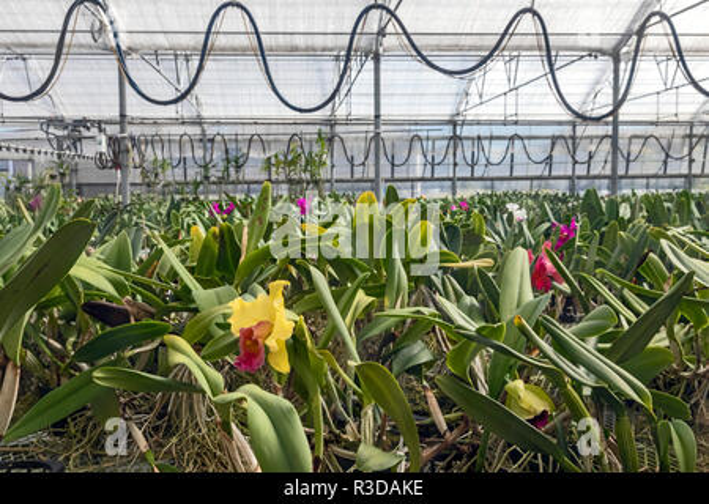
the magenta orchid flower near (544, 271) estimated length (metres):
0.15
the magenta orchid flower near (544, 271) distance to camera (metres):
2.64
